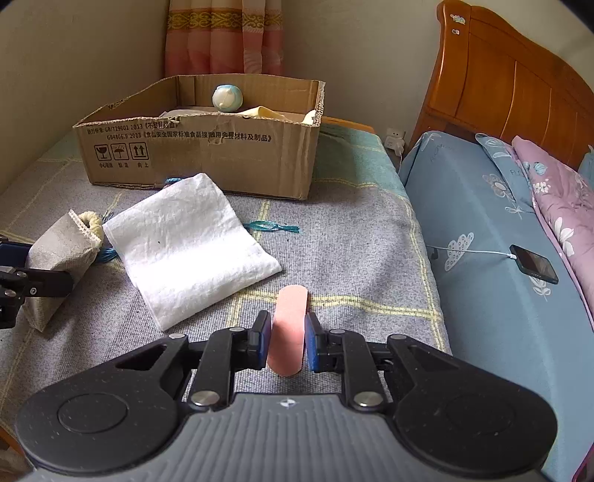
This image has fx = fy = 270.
The point at (360, 240) has a depth from the camera of 23.0 centimetres.
Judging by eye, the point at (348, 104) is 103.8 centimetres from the camera.
Weighing the point at (337, 93) against the point at (335, 339) for camera distance, the nearer is the point at (335, 339).
